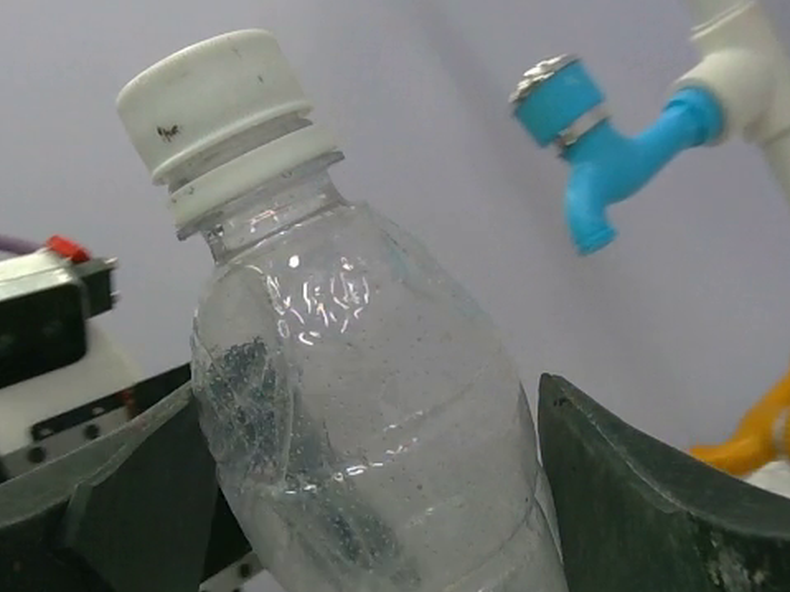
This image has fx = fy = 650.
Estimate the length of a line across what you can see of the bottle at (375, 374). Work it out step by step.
True size ≈ 5.7 cm
Opposite edges: (203, 430), (494, 336)
Size in pixels = √((494 - 203)² + (430 - 336)²) = 306 px
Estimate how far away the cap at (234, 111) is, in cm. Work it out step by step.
True size ≈ 3.0 cm
Opposite edges: (142, 158), (297, 80)
Size in pixels = √((297 - 142)² + (158 - 80)²) = 174 px
Distance = focal length × true size / size in pixels = 650 × 3.0 / 174 = 11.2 cm
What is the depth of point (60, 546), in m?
0.076
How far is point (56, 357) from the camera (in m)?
0.243
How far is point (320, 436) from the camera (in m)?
0.108
